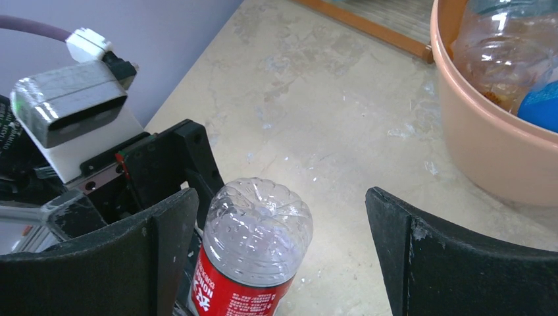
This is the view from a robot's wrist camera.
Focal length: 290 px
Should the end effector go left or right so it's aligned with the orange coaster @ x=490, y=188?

I'd need a view that shows the orange coaster, and this one doesn't.

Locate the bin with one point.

x=487, y=155

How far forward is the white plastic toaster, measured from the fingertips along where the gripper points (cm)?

I'd need a view that shows the white plastic toaster, and this one doesn't.

